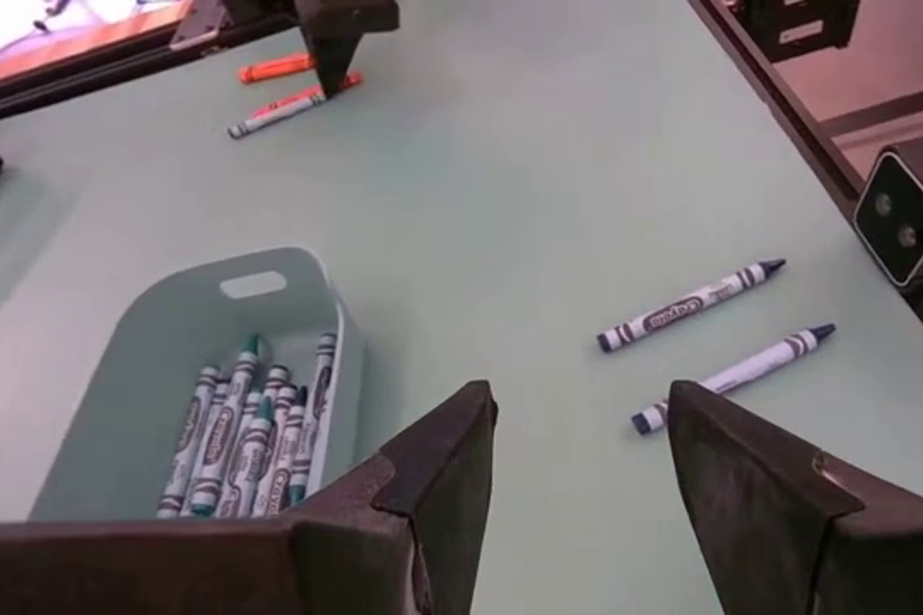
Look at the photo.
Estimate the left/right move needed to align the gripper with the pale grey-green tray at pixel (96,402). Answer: 0.191 m to the left
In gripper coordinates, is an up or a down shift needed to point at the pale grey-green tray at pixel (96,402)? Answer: down
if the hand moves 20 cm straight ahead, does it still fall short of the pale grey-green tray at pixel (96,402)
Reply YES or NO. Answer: NO
